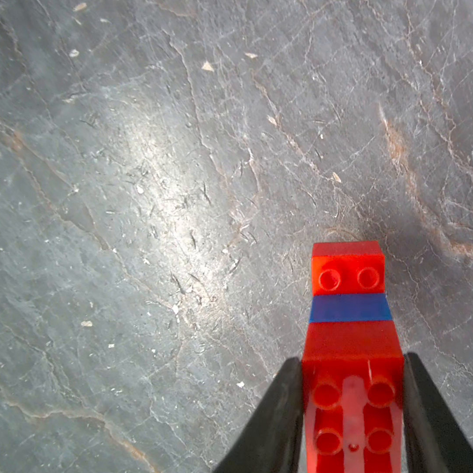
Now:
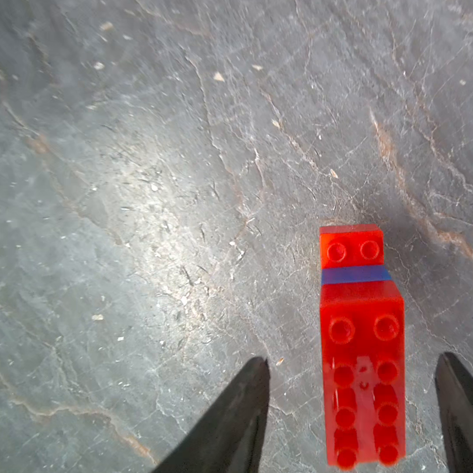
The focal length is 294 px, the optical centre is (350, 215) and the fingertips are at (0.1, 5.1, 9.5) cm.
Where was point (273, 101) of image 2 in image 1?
[269, 95]
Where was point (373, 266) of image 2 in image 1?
[372, 295]
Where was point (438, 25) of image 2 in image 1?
[463, 4]
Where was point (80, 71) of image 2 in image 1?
[54, 60]
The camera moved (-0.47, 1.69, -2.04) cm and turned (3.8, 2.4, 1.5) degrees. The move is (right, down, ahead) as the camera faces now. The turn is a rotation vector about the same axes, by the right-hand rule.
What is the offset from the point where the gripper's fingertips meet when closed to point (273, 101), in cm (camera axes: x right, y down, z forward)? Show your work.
Same point in image 1: (269, 95)
Lens distortion: small
Corrected for the turn = (269, 95) rotated by (-3.8, -2.4, -1.5) degrees = (255, 118)
Shift in x = 255 - 273 = -18 px
Pixels from centre = 255 - 350 = -95 px
Depth = (focal length * move right - pixels from centre * move ahead) / shift = (294 * (-0.47) - (-95) * (-2.04)) / (-18) = (-138.18 - 193.8) / (-18) = -331.98 / (-18) = 18.4 cm
Right of the camera ≈ -4.9 cm
Down from the camera ≈ -6.7 cm
From the fingertips = (right, down, depth) - fingertips = (-4.9, -6.7, 18.4) - (0.1, 5.1, 9.5) = (-5.0, -11.8, 8.9) cm
Is that point where the fingertips would close? no
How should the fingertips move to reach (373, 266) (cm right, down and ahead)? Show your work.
Same point in image 1: (372, 295)
Lens distortion: small
Corrected for the turn = (372, 295) rotated by (-3.8, -2.4, -1.5) degrees = (362, 316)
Shift in y = 316 - 266 = 50 px
Pixels from centre = 316 - 215 = 101 px
Depth = (focal length * move down - pixels from centre * move ahead) / shift = (294 * 1.69 - 101 * (-2.04)) / 50 = (496.86 - (-206.04)) / 50 = 702.9 / 50 = 14.1 cm
Right of the camera = (x - centre x) * depth / focal length = (373 - 350) * 14.1 / 294 = 1.1 cm
Down from the camera = (y - centre y) * depth / focal length = (266 - 215) * 14.1 / 294 = 2.4 cm
From the fingertips = (right, down, depth) - fingertips = (1.1, 2.4, 14.1) - (0.1, 5.1, 9.5) = (1.0, -2.7, 4.6) cm
Is that point where the fingertips would close? no
